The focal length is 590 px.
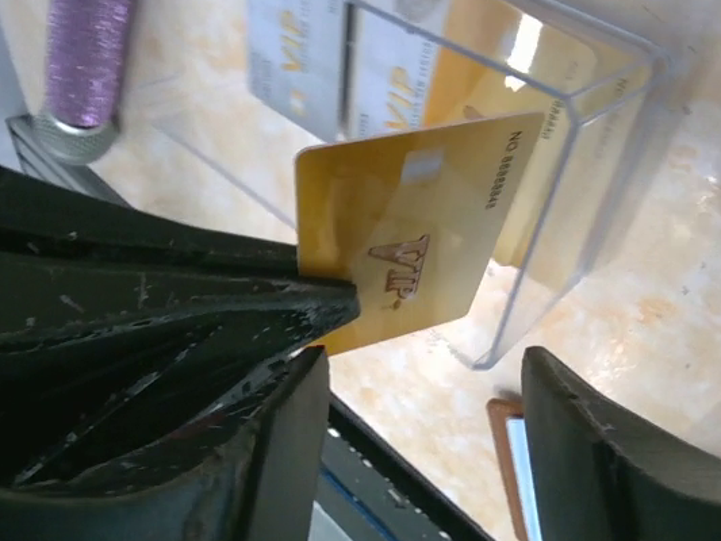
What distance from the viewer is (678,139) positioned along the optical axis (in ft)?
0.543

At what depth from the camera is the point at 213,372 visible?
136 millimetres

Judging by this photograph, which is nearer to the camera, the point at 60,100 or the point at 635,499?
the point at 635,499

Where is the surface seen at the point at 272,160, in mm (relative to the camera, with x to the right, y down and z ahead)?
(-47, -61, 336)

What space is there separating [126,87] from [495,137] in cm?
37.1

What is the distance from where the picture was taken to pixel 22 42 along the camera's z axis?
53.9cm

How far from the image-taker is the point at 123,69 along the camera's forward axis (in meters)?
0.419

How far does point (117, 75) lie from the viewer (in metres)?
0.410

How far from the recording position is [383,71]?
22.8 cm

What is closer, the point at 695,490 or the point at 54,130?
the point at 695,490

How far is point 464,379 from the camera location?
11.59 inches

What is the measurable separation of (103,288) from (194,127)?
29.9 cm

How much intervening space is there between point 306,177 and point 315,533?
0.507 metres

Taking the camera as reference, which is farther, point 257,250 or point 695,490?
point 257,250

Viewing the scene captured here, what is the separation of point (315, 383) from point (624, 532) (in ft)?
0.252

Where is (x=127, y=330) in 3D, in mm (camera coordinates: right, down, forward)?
(-42, 11, 115)

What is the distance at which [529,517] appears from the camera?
11.45 inches
